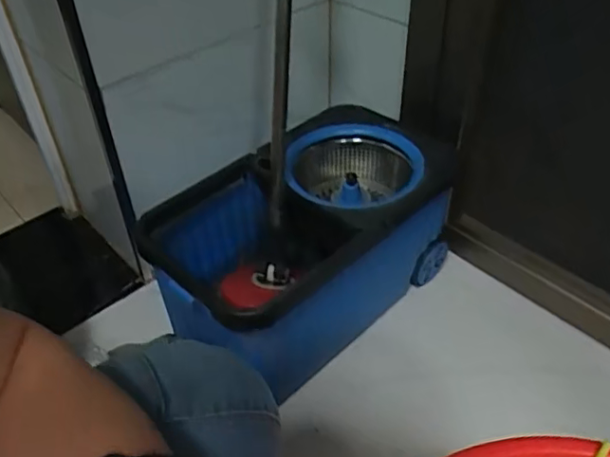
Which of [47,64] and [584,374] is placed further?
[584,374]

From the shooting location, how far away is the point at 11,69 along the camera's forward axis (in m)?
0.866

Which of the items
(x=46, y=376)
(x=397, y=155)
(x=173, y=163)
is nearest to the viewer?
(x=46, y=376)

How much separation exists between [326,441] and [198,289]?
29.8 cm

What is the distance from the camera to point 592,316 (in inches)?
36.95

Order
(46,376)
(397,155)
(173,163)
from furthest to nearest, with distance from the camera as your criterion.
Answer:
(397,155)
(173,163)
(46,376)

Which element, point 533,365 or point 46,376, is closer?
point 46,376

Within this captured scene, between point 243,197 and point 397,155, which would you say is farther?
point 397,155

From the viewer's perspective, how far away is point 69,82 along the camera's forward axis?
748mm

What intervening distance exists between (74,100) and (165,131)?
12.3 centimetres

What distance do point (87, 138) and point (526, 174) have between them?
649 mm

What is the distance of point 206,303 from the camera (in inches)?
27.72

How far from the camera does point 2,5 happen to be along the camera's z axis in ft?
2.614

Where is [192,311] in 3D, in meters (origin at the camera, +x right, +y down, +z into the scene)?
(-0.139, 0.102, 0.735)

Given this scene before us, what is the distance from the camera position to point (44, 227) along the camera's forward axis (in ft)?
3.436

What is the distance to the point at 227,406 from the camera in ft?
1.199

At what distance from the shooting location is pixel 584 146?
3.038 feet

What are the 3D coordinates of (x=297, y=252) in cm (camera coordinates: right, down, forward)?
(-1.2, 3.8, 94.7)

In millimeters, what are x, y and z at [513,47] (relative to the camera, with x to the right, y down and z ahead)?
(273, -237, 802)

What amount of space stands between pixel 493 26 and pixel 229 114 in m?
0.370

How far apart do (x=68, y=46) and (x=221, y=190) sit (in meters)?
0.268

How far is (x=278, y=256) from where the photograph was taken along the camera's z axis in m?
0.960

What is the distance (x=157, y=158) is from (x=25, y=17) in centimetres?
24.1
